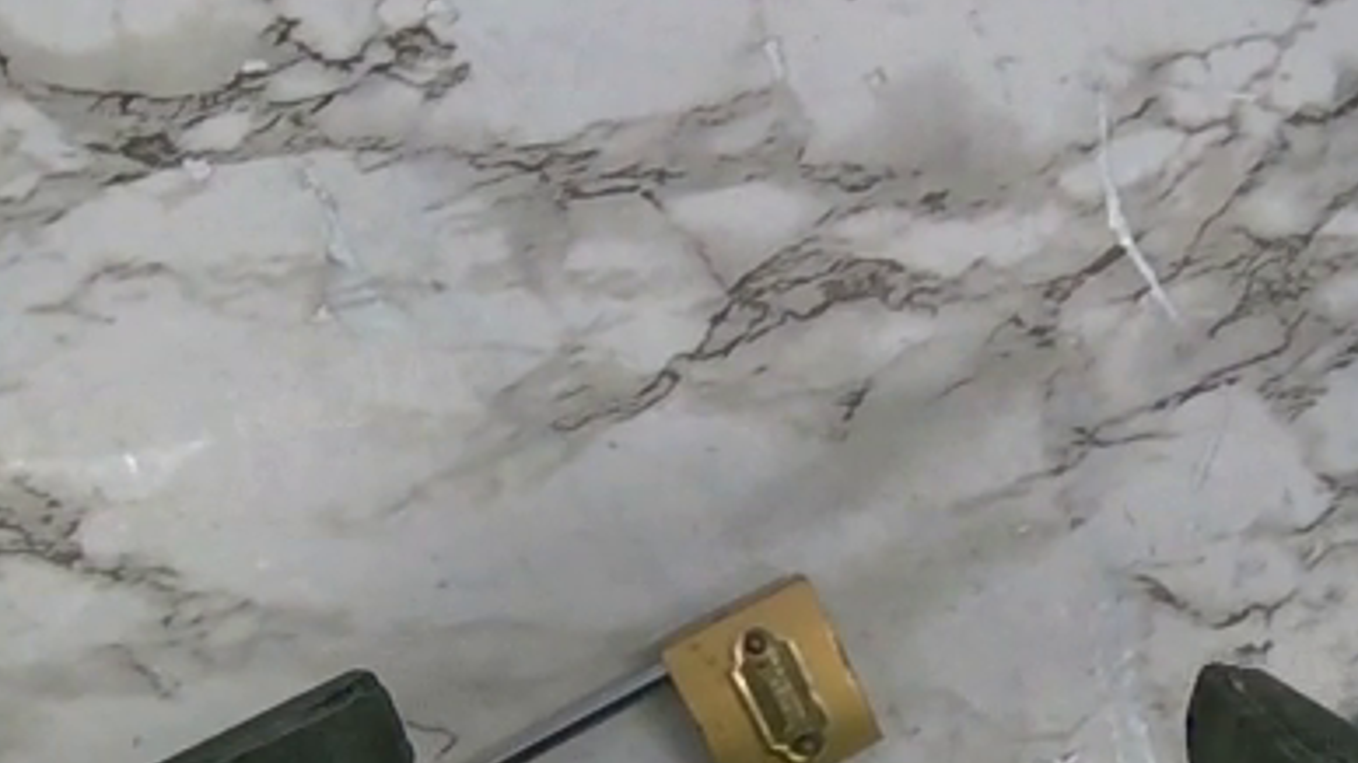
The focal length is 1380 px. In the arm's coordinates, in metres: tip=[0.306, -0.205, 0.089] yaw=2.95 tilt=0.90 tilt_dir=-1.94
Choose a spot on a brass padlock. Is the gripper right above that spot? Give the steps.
Brass padlock: pixel (771, 694)
Going straight down, the gripper lands at: (720, 654)
Offset right in the image: about 0.007 m
Offset up in the image: about -0.007 m
Image right, in the arm's axes = (cos(yaw), sin(yaw)) = (cos(2.95), sin(2.95)) = (-0.982, 0.190)
Image up, in the arm's axes = (-sin(yaw), cos(yaw)) = (-0.190, -0.982)
Move = offset right * image right + offset up * image up = 0.007 * (-0.982, 0.190) + (-0.007) * (-0.190, -0.982) = (-0.006, 0.008) m
New position = tip + move = (0.306, -0.205) + (-0.006, 0.008) = (0.300, -0.197) m
Length of the move = sqrt((-0.006)^2 + 0.008^2) = 0.010 m
Lined up (within 0.02 m)? 0.010 < 0.02, so yes
